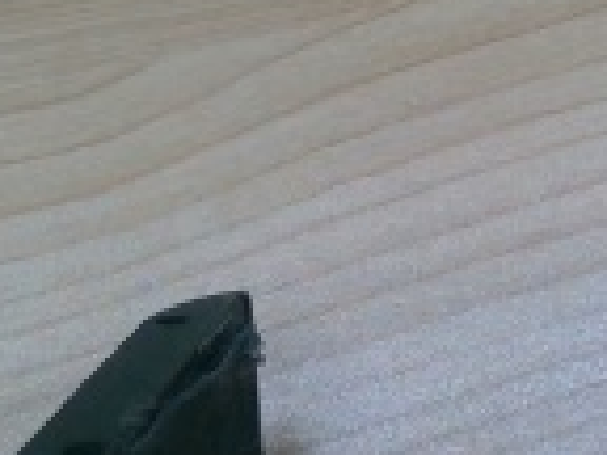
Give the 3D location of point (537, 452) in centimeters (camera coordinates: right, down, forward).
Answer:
(2.9, 2.8, 11.1)

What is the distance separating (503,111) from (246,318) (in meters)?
0.063

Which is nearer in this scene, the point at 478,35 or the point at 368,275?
the point at 368,275

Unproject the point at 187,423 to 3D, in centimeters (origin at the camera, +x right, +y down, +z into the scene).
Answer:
(-0.9, 1.6, 7.8)

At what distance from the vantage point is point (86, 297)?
0.427ft

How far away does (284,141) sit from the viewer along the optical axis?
5.53 inches

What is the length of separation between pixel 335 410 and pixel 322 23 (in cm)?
6.6

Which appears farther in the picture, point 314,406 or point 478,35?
point 478,35

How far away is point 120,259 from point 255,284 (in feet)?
0.063

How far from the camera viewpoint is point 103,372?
3.21 inches

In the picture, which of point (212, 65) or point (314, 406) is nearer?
point (314, 406)

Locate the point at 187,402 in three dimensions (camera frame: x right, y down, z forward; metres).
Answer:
(-0.009, 0.015, 0.078)

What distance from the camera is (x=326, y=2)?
15.5 centimetres

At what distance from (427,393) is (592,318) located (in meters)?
0.025

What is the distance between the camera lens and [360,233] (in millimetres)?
130

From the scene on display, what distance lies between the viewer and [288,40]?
5.94 inches

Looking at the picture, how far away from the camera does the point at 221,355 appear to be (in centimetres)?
8.8

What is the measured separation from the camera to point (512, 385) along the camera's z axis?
116 mm

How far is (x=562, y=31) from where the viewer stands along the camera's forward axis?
14.6 centimetres

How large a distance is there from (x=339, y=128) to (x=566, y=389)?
53 millimetres

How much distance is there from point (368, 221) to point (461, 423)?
33 mm
